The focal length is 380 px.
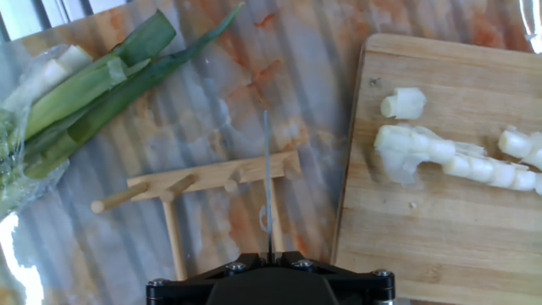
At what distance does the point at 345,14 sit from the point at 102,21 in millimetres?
222

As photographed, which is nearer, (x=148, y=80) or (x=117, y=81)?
(x=117, y=81)

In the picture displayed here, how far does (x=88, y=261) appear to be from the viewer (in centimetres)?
36.9

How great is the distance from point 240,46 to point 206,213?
0.161 meters

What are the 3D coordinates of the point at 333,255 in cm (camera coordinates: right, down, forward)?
(5.5, 9.2, 35.9)

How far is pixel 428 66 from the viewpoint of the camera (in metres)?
0.340

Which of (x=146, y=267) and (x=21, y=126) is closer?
(x=21, y=126)

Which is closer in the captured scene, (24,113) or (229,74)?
(24,113)

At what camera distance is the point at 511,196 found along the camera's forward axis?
1.156ft

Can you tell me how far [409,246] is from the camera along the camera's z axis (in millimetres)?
355

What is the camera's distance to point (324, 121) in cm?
36.1

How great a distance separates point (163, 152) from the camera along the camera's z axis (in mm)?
361

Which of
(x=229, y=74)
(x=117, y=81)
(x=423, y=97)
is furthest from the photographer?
(x=229, y=74)

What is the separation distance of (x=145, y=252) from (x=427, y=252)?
0.267m

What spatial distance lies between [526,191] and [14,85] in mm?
479

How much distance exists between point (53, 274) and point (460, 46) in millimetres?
433

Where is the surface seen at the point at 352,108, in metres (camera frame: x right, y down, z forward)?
(0.072, -0.046, 0.353)

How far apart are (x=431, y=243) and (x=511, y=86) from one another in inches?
6.23

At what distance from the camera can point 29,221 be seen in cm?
36.5

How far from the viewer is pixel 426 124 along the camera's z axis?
0.343m

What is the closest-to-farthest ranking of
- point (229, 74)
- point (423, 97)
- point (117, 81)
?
point (117, 81) → point (423, 97) → point (229, 74)

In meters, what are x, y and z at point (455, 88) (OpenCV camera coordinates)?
(0.161, -0.062, 0.343)

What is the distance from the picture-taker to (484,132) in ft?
1.136
